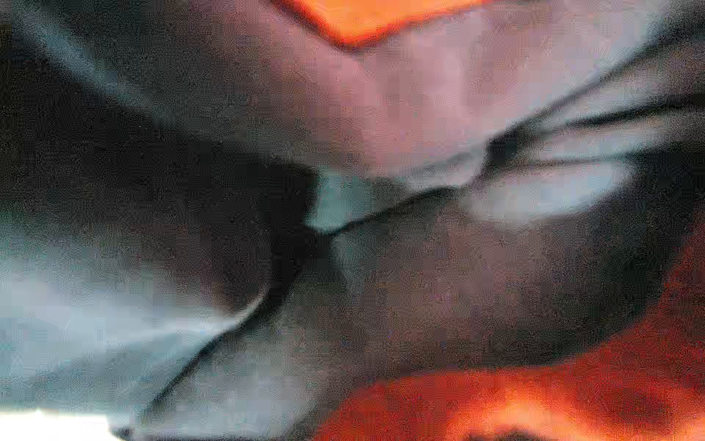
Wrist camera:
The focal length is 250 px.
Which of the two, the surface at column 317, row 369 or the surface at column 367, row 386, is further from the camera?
the surface at column 317, row 369
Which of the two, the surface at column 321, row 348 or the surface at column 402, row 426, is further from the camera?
the surface at column 321, row 348
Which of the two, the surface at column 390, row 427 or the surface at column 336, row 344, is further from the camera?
the surface at column 336, row 344
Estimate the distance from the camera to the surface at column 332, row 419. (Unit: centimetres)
6.6 centimetres
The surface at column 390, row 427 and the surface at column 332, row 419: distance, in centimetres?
1.6 centimetres
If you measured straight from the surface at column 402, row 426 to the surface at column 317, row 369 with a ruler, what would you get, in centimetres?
5.5 centimetres
